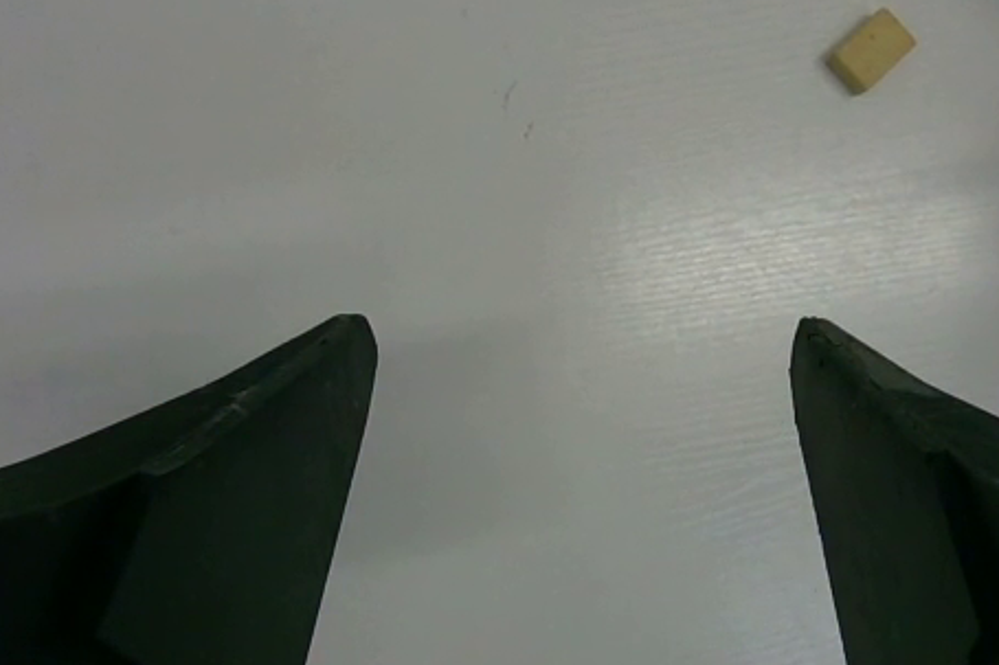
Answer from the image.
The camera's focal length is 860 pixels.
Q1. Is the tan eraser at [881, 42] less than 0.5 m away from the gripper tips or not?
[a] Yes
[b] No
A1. [a] Yes

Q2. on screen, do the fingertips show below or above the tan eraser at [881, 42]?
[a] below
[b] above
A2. [a] below

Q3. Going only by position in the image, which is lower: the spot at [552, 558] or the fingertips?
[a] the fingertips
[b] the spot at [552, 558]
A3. [b] the spot at [552, 558]

